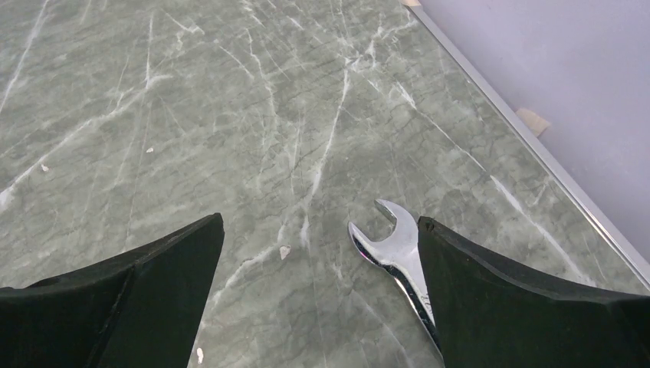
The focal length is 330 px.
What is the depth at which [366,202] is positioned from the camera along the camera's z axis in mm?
231

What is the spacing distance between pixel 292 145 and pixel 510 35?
0.685 ft

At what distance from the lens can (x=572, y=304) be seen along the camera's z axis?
0.05 metres

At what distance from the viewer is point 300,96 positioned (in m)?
0.28

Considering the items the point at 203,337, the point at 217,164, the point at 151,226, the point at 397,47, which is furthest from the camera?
the point at 397,47

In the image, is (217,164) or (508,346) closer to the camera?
(508,346)

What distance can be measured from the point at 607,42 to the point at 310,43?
22.5cm

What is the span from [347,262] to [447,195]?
0.09 m

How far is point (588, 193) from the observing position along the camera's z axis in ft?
0.85

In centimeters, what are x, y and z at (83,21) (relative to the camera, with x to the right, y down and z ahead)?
(-24.7, -16.0, 32.8)

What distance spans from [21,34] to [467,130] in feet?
1.39

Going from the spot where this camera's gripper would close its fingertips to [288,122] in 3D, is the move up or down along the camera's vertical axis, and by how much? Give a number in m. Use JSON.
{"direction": "up", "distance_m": 0.067}

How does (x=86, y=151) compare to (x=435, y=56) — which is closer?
(x=86, y=151)

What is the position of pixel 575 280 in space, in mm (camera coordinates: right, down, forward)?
(151, 61, 204)

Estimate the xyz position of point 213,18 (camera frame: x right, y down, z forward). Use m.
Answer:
(-0.117, -0.163, 0.329)

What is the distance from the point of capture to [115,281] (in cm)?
7.7

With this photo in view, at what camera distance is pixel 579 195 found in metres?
0.24

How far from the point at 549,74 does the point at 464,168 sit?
0.357 ft

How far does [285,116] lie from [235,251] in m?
0.11

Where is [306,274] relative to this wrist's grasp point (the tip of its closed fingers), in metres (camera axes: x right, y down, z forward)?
(-0.010, 0.038, 0.058)

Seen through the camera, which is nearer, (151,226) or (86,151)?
(151,226)

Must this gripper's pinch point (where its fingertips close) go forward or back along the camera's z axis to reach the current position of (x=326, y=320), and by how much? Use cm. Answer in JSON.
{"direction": "forward", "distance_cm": 4.5}

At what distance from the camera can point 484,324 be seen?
0.08 meters

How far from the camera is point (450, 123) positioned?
0.26m

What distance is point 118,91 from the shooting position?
28.2 centimetres

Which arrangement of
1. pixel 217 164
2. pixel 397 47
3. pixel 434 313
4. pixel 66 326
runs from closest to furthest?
1. pixel 66 326
2. pixel 434 313
3. pixel 217 164
4. pixel 397 47

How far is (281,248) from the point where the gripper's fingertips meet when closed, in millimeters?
75
